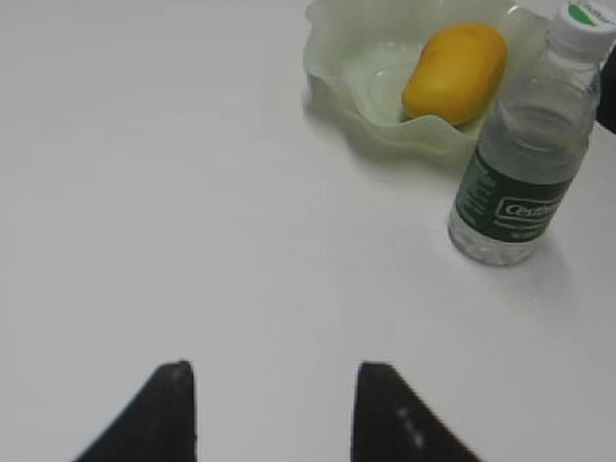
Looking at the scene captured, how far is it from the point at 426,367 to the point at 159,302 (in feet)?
0.53

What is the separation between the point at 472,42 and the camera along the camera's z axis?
56.1 centimetres

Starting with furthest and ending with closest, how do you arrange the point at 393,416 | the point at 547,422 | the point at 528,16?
1. the point at 528,16
2. the point at 547,422
3. the point at 393,416

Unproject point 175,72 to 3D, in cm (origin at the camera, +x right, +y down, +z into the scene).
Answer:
(-10.9, -13.0, 57.8)

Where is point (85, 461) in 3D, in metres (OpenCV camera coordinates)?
(-0.027, 0.028, 0.085)

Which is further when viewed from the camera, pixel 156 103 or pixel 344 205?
pixel 156 103

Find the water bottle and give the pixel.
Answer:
[525, 142]

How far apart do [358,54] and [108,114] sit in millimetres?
220

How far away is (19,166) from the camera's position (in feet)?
1.59

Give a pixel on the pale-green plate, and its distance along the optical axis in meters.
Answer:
[351,35], 0.605 meters

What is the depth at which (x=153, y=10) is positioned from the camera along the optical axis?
636 mm

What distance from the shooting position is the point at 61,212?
1.509 ft

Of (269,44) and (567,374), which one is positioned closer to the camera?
(567,374)

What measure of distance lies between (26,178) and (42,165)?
0.052ft

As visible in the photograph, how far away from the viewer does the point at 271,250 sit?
46.2 centimetres

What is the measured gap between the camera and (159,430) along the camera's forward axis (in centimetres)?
9.2

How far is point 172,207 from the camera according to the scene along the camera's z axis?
477mm

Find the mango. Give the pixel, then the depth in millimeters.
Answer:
[456,72], 542 millimeters

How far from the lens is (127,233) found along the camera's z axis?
45.6 centimetres

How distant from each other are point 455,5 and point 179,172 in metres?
0.30
